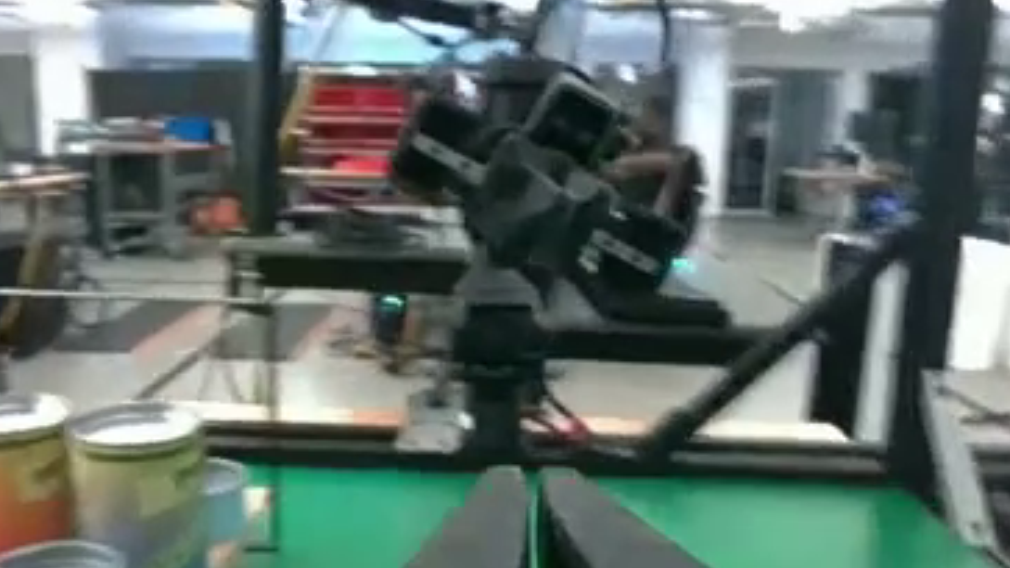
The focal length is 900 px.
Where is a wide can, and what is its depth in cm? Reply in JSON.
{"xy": [137, 438], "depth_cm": 44.6}
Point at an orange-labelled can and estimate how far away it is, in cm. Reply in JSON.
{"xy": [6, 474], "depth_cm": 44.9}
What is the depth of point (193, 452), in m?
0.461
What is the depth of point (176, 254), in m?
5.208
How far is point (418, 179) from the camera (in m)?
0.555
